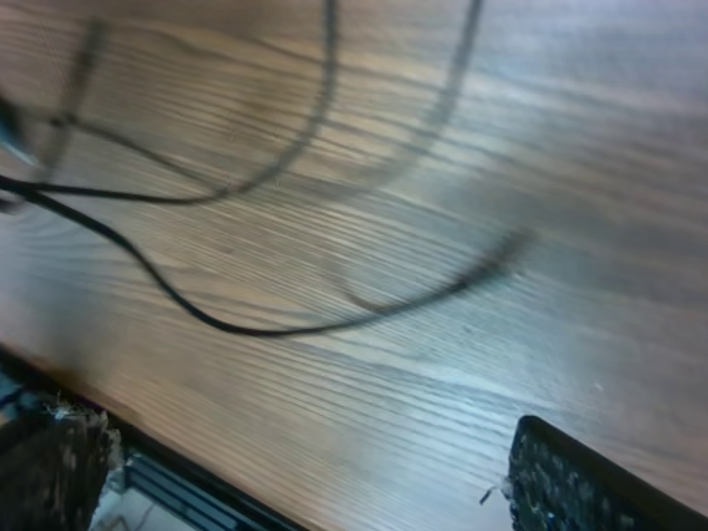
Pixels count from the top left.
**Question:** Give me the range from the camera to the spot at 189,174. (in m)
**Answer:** The spot at 189,174 sits about 0.324 metres away.

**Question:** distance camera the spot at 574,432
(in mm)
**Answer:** It's about 273 millimetres away.

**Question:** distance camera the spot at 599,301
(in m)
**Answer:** It's 0.244 metres away.

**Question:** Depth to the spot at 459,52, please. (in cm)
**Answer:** 23.1 centimetres.

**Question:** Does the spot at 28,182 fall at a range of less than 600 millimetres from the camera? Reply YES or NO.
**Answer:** YES.

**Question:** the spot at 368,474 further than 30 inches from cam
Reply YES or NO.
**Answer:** NO.

